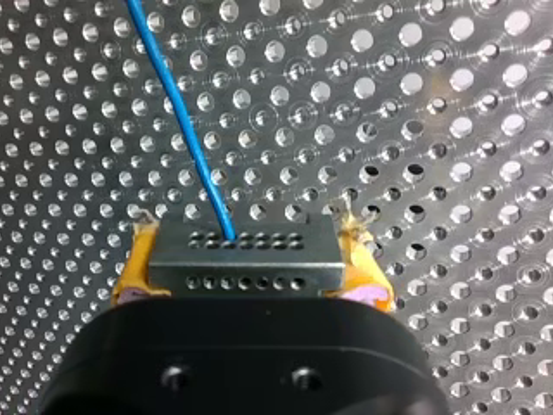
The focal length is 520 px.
<question>depth from camera for the grey metal connector at (244,275)
A rough figure will do.</question>
<answer>11 cm</answer>
<question>So is the spot at (540,71) further from the camera than 16 cm, would you say?</question>
<answer>yes</answer>
<question>Can you tell if the spot at (370,350) is more than 3.5 cm away from the camera?</question>
<answer>yes</answer>
<question>Say the depth of the spot at (44,45). A rough figure will do.</question>
<answer>27 cm</answer>
<question>Compute the depth of the spot at (505,199) in camera coordinates. A rough figure will do.</question>
<answer>23 cm</answer>
<question>Are the camera and the spot at (458,227) separated by more than 50 cm?</question>
<answer>no</answer>
<question>Roughly how far is the grey metal connector at (244,275) from the spot at (458,227) in the actual scene? A rough figure will do.</question>
<answer>16 cm</answer>
<question>Quick sanity check: the spot at (425,49) more than 40 cm out from the camera?</question>
<answer>no</answer>
